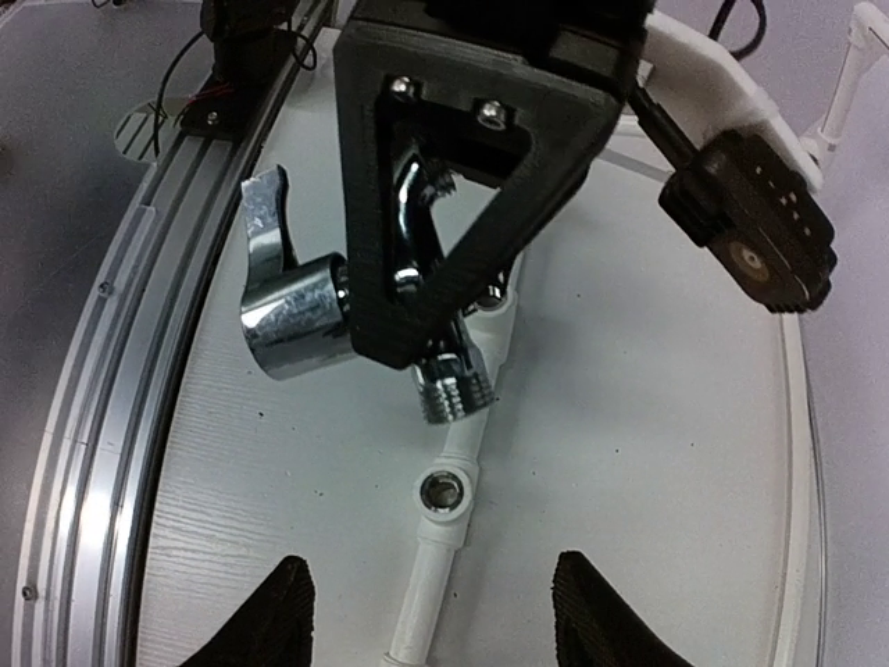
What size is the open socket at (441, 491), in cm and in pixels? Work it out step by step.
Real size ≈ 2.6 cm
Edges: (441, 471), (441, 510)
Size in pixels = 510 - 471 = 39 px
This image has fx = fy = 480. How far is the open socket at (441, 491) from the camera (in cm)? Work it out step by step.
Distance = focal length × real size / size in pixels = 480 × 2.6 / 39 = 32.0 cm
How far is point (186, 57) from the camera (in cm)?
45.5
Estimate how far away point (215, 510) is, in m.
0.297
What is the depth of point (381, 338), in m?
0.118
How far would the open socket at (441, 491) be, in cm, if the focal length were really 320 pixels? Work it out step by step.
Distance = focal length × real size / size in pixels = 320 × 2.6 / 39 = 21.3 cm
